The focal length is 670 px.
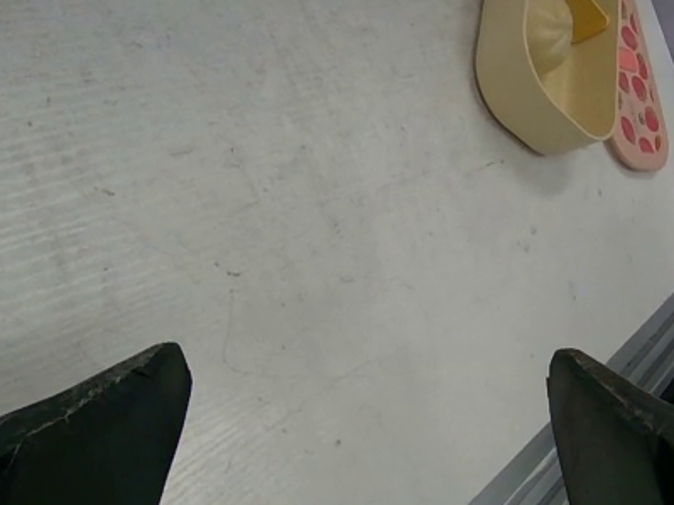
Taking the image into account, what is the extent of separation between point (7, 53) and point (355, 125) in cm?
15.7

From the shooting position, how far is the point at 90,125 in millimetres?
254

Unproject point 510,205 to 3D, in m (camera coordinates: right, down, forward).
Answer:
(0.108, -0.029, 0.408)

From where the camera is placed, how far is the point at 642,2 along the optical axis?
0.611 metres

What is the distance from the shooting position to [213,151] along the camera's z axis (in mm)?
284

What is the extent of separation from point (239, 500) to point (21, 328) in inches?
4.00

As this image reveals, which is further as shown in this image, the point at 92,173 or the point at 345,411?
the point at 345,411

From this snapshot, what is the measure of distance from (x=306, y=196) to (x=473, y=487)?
172mm

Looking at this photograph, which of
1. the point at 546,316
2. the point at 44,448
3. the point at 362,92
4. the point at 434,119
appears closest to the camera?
the point at 44,448

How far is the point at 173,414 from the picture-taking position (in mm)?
146

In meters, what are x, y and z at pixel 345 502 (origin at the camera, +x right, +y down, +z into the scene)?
(0.004, 0.109, 0.284)

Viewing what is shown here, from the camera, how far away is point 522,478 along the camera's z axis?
363mm

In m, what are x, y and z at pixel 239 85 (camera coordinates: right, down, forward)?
(-0.042, -0.073, 0.300)

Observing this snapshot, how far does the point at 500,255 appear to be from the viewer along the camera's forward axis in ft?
1.281

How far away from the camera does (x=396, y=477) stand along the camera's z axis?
305 millimetres

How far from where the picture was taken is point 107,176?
0.829 feet

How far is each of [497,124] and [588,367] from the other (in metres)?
0.319

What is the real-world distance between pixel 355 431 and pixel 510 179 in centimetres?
20.0

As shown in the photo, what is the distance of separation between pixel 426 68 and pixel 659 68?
0.340 m

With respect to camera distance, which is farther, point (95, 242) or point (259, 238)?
point (259, 238)

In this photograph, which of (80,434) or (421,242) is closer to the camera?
(80,434)

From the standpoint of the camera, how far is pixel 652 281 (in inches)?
20.03

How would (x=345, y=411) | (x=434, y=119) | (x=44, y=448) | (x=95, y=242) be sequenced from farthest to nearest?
1. (x=434, y=119)
2. (x=345, y=411)
3. (x=95, y=242)
4. (x=44, y=448)
